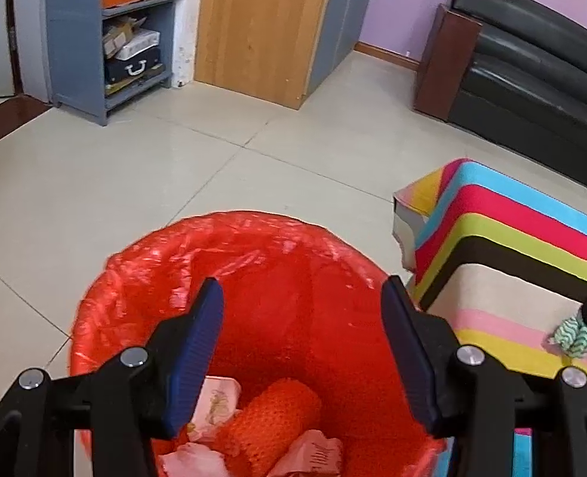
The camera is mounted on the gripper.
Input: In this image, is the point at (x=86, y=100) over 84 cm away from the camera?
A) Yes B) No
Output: A
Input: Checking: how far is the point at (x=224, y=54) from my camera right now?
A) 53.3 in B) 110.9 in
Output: A
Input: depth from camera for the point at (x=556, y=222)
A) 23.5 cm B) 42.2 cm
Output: B
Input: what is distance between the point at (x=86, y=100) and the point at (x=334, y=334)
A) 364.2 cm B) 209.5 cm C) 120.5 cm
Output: C
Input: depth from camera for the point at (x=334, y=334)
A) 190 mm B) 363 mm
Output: B
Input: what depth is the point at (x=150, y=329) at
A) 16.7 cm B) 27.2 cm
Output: B
